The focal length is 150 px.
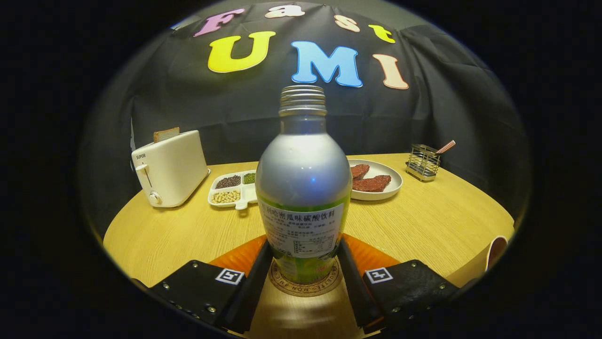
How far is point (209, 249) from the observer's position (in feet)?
0.576

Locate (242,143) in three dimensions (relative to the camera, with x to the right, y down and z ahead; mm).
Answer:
(-252, -146, 571)

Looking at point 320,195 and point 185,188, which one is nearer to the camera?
point 320,195

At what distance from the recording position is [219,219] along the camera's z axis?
0.801 ft

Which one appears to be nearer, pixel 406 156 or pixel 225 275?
pixel 225 275

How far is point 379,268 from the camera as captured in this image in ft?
0.249

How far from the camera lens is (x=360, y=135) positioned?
68.1 cm

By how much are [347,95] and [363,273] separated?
722mm

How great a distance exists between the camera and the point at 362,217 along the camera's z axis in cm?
25.1

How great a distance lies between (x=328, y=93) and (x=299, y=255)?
676 mm

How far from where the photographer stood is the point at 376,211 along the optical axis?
0.263 m

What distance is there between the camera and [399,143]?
0.742 meters

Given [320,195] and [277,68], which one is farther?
[277,68]

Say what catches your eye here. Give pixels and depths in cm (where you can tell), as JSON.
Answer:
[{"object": "cup", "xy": [494, 251]}, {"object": "bottle", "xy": [303, 188], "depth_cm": 7.6}, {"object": "round coaster", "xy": [306, 287]}]

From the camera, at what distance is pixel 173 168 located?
0.233 m

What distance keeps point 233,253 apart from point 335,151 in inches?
4.52

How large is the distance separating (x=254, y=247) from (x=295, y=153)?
0.097 m

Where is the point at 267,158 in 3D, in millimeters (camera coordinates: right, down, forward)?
(-21, -11, 84)
